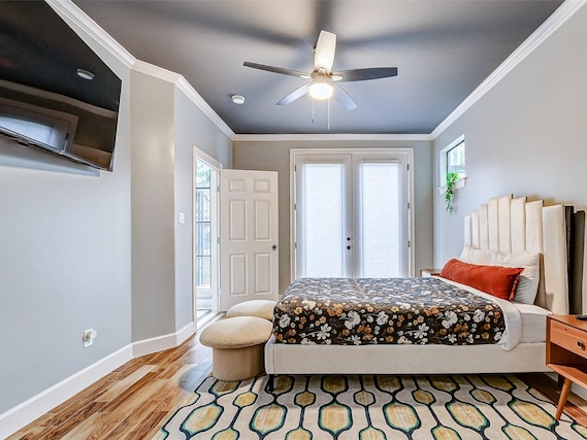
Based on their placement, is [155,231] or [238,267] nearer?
[155,231]

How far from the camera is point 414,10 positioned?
2.08 metres

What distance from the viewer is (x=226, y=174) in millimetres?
4396

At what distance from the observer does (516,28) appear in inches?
87.9

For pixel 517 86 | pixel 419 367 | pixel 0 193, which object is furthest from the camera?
pixel 517 86

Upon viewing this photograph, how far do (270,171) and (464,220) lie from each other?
2.76 metres

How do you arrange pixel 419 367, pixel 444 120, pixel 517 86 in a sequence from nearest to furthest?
pixel 419 367, pixel 517 86, pixel 444 120

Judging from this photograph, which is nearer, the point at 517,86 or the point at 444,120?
the point at 517,86

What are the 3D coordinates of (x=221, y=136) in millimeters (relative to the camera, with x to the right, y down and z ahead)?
(-1034, -1206, 4505)

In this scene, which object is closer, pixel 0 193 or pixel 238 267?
pixel 0 193

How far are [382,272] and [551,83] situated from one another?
326 cm

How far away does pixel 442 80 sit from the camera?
122 inches

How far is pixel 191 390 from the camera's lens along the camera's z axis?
7.31 feet

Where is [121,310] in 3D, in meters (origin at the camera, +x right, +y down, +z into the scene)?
(-1.45, 0.77, 2.67)

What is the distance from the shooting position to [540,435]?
162cm

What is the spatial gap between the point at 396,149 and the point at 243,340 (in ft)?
12.6

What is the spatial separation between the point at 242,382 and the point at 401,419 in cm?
113

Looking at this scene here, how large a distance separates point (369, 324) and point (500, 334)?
87 centimetres

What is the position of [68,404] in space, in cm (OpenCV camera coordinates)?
(-147, 121, 208)

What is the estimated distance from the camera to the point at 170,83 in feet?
10.0

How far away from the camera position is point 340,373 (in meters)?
2.09

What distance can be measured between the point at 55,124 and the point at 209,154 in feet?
7.39

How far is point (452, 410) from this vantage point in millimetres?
1875
